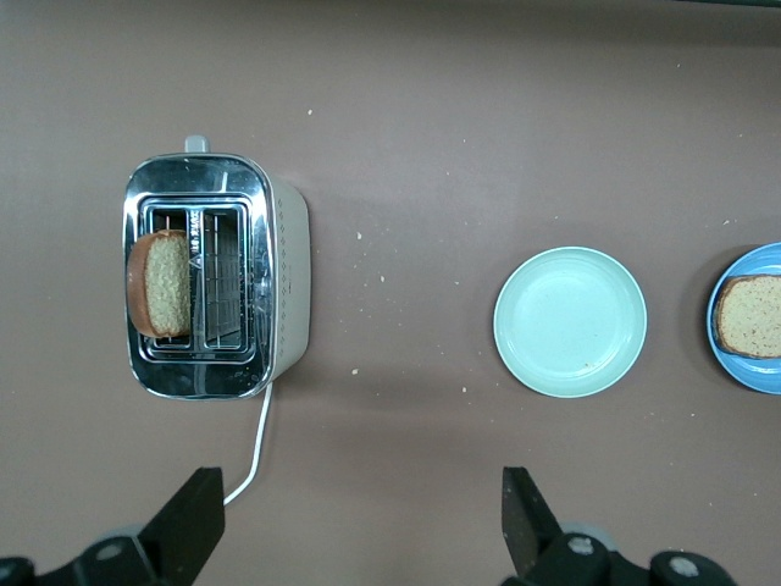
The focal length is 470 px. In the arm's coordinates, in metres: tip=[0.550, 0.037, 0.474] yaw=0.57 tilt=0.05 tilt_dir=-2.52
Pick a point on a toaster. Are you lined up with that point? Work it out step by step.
Toaster: at (281, 281)
Where the gripper would land: (406, 311)
Error right in the picture ≈ -0.124 m
Error up in the picture ≈ 0.052 m
Picture right, in the arm's axes = (cos(yaw), sin(yaw)) = (cos(0.57), sin(0.57)) = (0.842, 0.540)
Picture up, in the arm's axes = (-sin(yaw), cos(yaw)) = (-0.540, 0.842)
Move = error right × picture right + error up × picture up = -0.124 × (0.842, 0.540) + 0.052 × (-0.540, 0.842) = (-0.132, -0.023) m
Target = tip + move = (0.550, 0.037) + (-0.132, -0.023) = (0.418, 0.014) m
Length of the move = √((-0.132)² + (-0.023)²) = 0.134 m
Lined up (within 0.02 m)? 0.134 ≥ 0.02, so no
